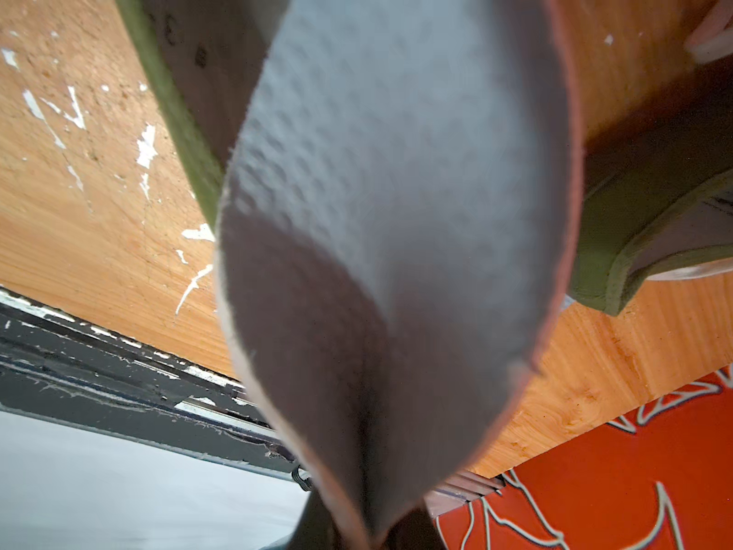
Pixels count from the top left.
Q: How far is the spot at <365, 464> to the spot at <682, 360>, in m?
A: About 0.475 meters
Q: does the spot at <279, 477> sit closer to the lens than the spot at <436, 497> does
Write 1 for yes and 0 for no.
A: 1
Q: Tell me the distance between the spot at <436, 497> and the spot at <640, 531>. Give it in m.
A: About 0.282 meters
